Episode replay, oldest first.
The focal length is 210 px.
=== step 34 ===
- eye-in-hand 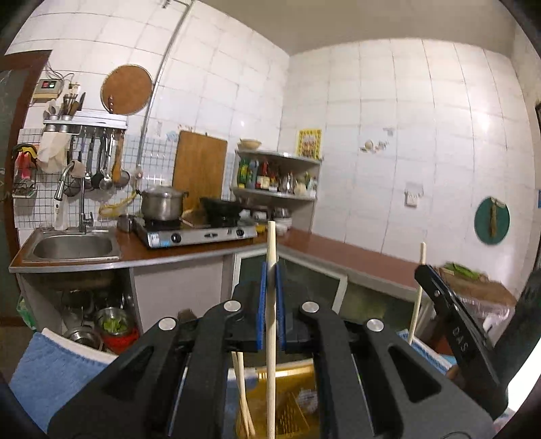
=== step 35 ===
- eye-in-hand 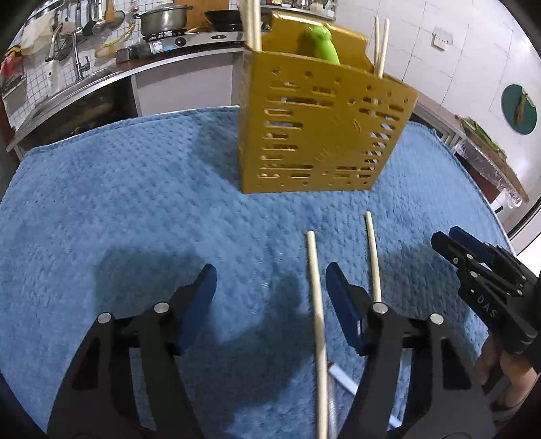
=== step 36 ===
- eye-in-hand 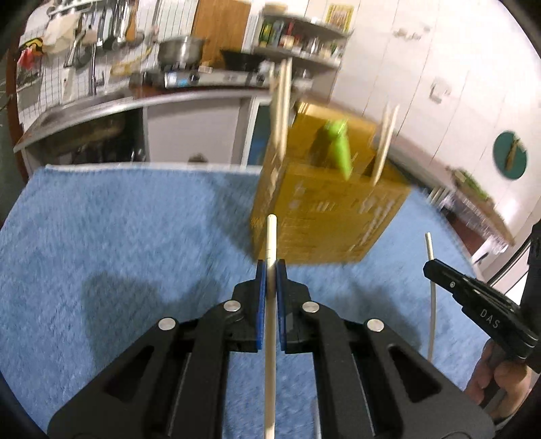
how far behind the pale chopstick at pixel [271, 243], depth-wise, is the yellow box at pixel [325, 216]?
0.2 ft.
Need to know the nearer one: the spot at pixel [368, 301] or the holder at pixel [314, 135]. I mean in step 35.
The spot at pixel [368, 301].
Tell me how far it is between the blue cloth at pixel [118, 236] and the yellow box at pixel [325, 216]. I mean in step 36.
0.8 ft.
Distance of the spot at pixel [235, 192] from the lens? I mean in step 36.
1.0 ft.
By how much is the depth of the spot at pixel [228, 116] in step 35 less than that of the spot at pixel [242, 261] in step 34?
3.1 ft.
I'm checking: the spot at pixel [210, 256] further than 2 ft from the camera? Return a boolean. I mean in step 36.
False
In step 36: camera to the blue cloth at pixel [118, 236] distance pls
0.7 ft.
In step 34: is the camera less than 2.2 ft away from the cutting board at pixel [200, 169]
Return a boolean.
False
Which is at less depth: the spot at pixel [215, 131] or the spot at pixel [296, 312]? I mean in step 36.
The spot at pixel [296, 312].
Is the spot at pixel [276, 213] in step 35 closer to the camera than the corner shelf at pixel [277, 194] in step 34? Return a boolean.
True
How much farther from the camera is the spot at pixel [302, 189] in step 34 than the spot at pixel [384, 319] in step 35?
5.4 ft.
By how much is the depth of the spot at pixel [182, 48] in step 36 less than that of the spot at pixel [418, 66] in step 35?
0.5 ft.
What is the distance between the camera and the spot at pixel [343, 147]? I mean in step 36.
0.7 ft.
